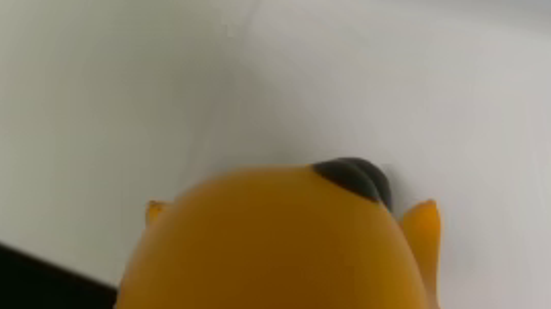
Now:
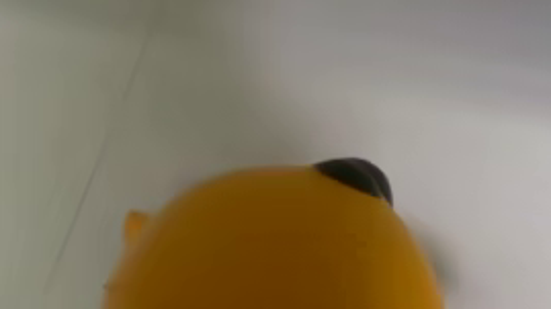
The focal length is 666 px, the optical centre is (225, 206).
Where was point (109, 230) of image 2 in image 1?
[233, 131]
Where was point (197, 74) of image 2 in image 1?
[312, 0]
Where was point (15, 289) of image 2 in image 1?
[148, 179]
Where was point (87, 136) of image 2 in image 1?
[211, 51]
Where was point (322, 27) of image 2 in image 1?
out of view
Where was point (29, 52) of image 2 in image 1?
out of view
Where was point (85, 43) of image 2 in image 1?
out of view
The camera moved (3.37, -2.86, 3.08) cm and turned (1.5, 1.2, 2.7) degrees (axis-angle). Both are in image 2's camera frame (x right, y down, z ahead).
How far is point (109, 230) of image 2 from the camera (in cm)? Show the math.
Same point in image 1: (233, 131)
Lens distortion: small
With the camera's turn undone = (233, 131) rotated by (-1.5, -1.2, -2.7) degrees = (216, 149)
Parallax in x = 216 - 109 = 107 px
Pixels from centre = 216 - 225 = -9 px
Depth = (focal length * move right - pixels from centre * move ahead) / parallax = (666 * 3.37 - (-9) * 3.08) / 107 = (2244.42 - (-27.72)) / 107 = 2272.14 / 107 = 21.2 cm
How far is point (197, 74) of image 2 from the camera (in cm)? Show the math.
Same point in image 1: (312, 0)
Lens distortion: small
With the camera's turn undone = (312, 0) rotated by (-1.5, -1.2, -2.7) degrees = (288, 16)
Parallax in x = 288 - 197 = 91 px
Pixels from centre = 288 - 225 = 63 px
Depth = (focal length * move right - pixels from centre * move ahead) / parallax = (666 * 3.37 - 63 * 3.08) / 91 = (2244.42 - 194.04) / 91 = 2050.38 / 91 = 22.5 cm
